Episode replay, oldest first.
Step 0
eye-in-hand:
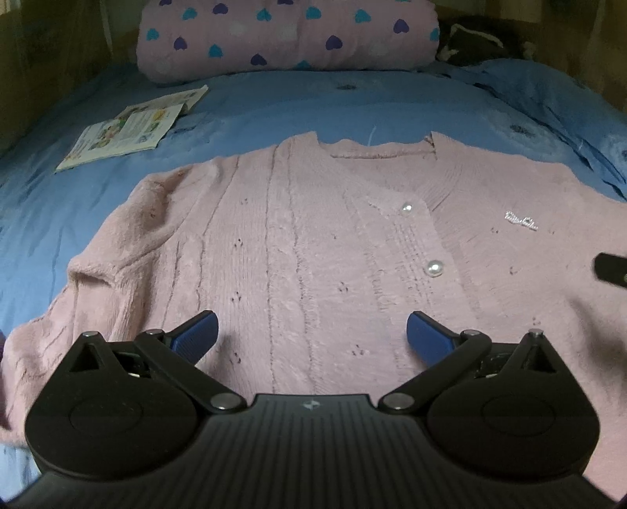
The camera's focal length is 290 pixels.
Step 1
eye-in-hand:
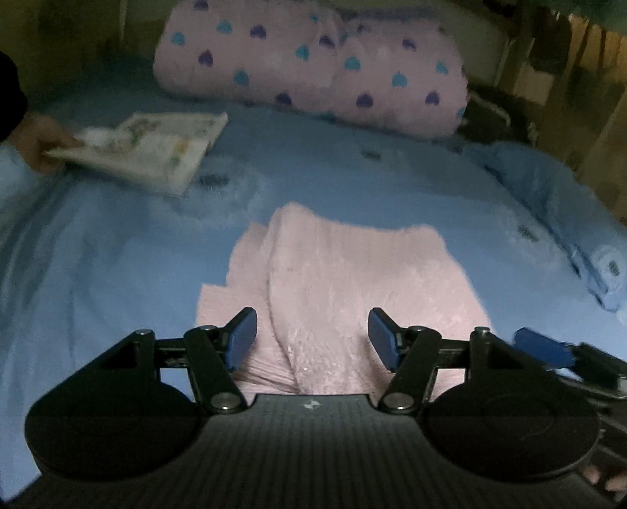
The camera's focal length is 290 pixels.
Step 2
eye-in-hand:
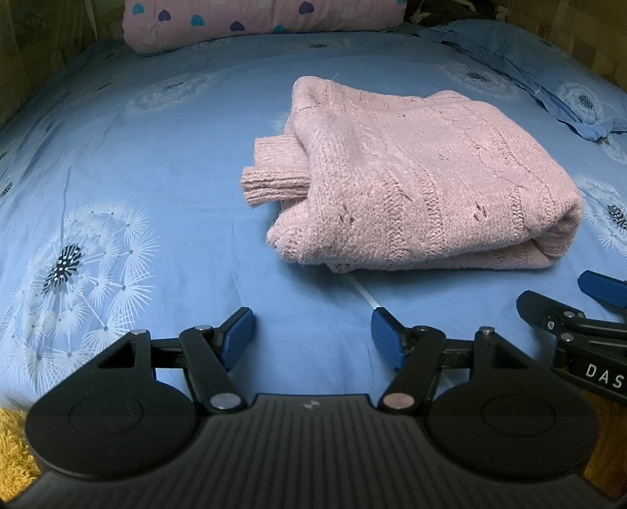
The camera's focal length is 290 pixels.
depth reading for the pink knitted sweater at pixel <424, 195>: 13.8 cm.
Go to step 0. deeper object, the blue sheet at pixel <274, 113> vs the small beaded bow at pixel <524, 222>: The blue sheet.
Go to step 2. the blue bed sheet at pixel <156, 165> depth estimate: 28.7 cm.
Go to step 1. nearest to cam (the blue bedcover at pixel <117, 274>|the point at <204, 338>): The point at <204, 338>.
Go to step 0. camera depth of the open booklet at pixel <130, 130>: 45.0 cm.
